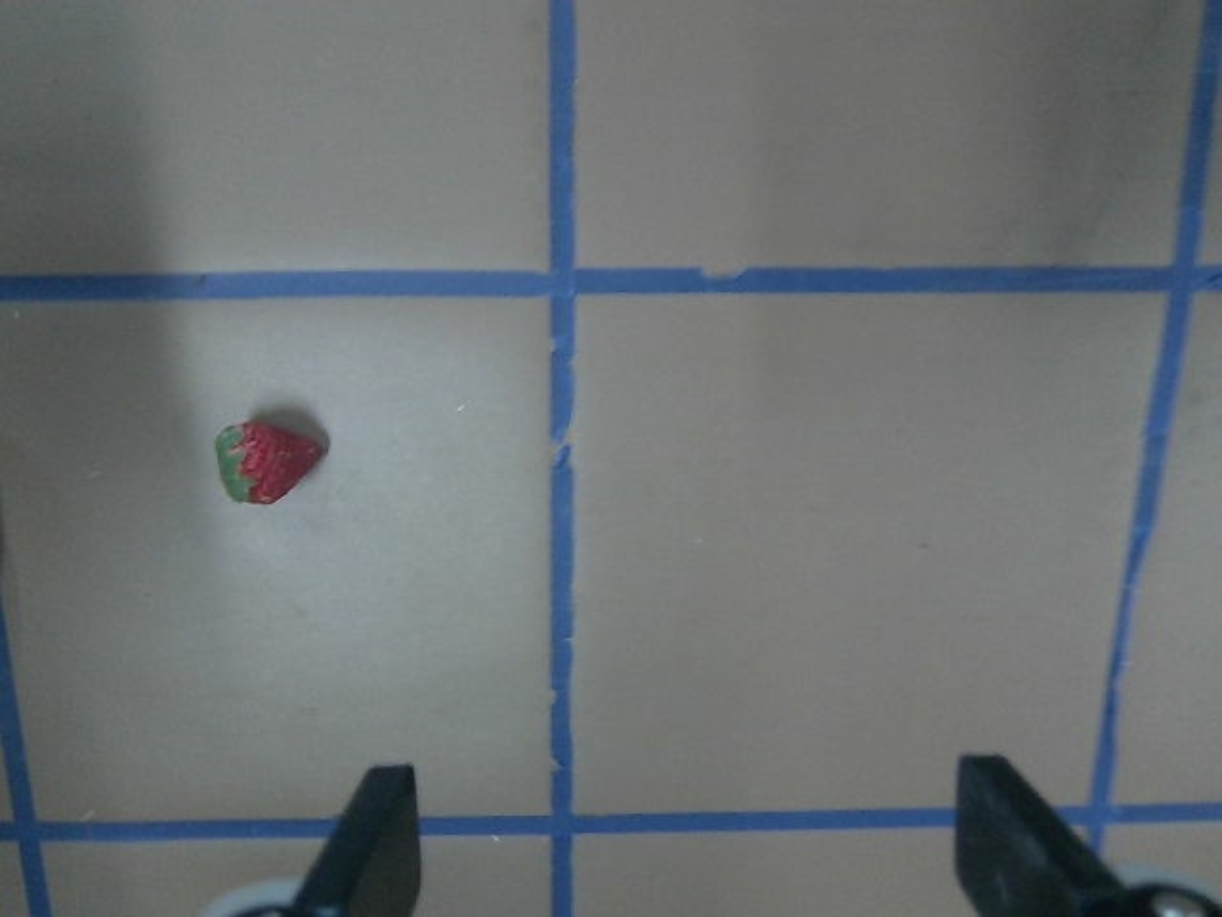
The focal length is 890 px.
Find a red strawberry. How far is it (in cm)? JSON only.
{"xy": [264, 459], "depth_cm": 34.5}
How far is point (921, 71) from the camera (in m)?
0.345
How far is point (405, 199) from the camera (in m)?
0.350
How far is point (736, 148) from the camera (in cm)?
34.9
